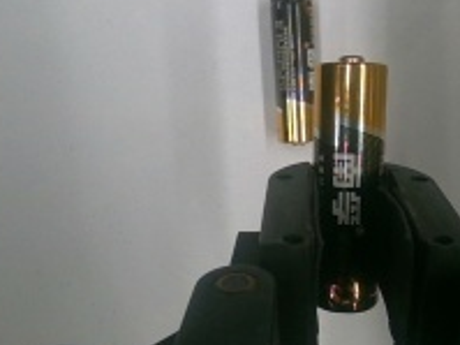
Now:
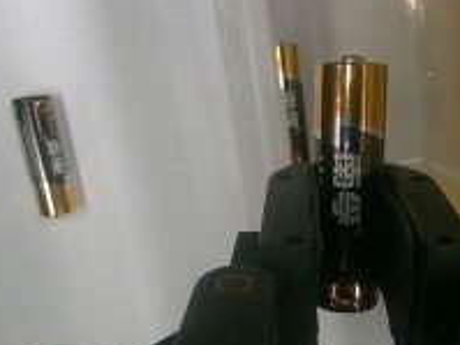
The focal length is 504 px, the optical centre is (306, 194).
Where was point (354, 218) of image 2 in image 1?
moved
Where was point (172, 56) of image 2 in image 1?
out of view
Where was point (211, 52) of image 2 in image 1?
out of view
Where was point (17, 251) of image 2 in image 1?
[235, 185]
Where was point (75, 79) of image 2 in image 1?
out of view
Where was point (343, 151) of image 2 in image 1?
moved
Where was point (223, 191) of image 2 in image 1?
out of view
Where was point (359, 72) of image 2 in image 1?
moved
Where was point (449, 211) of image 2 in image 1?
on the gripper
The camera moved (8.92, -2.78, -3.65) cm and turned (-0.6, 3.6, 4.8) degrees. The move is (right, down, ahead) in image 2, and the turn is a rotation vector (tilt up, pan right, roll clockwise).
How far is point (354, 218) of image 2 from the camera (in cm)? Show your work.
In image 1: it moved, so can't triangulate
Depth by eye ≈ 10.7 cm
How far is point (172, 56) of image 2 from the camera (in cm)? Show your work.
In image 1: out of view, so can't triangulate
Depth by eye ≈ 21.4 cm
